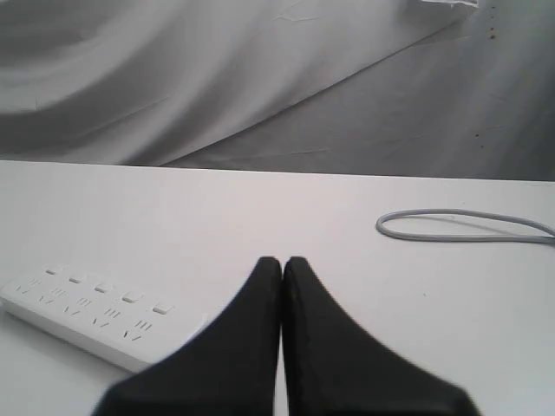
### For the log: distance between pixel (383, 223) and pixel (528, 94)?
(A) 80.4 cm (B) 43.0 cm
(A) 80.4 cm

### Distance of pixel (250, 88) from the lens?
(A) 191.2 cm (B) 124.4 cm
(B) 124.4 cm

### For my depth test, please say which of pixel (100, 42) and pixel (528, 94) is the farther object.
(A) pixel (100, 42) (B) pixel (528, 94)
(A) pixel (100, 42)

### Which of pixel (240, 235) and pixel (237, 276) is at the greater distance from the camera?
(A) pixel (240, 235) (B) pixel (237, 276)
(A) pixel (240, 235)

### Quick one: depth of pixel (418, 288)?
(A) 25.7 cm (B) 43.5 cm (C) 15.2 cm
(B) 43.5 cm

